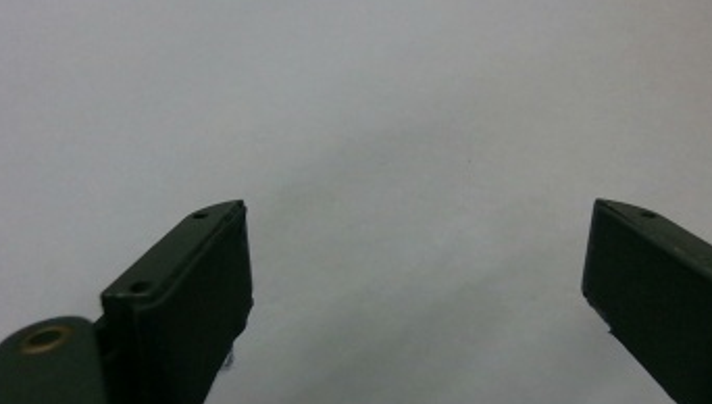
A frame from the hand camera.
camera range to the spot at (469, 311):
13.1 centimetres.
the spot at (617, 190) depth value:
14.4 centimetres.
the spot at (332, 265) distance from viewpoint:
14.3 centimetres.
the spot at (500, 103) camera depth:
16.6 centimetres.
